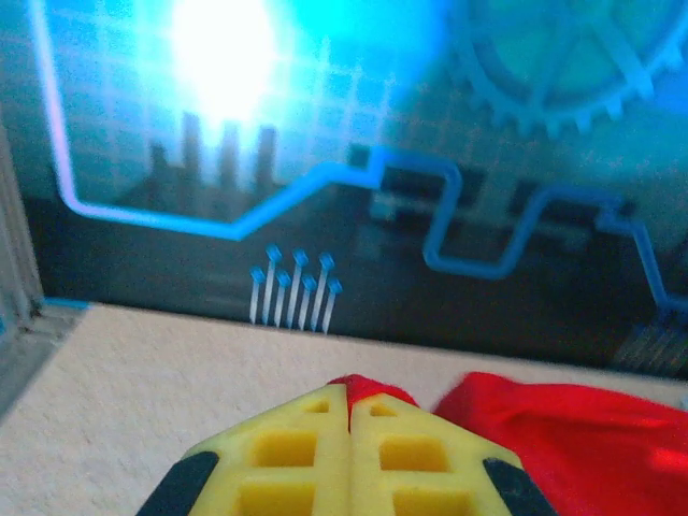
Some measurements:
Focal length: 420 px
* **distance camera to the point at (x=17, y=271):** 21.8 inches.
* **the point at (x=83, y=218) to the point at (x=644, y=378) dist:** 35.8 inches.
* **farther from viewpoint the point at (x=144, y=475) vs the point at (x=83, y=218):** The point at (x=83, y=218).
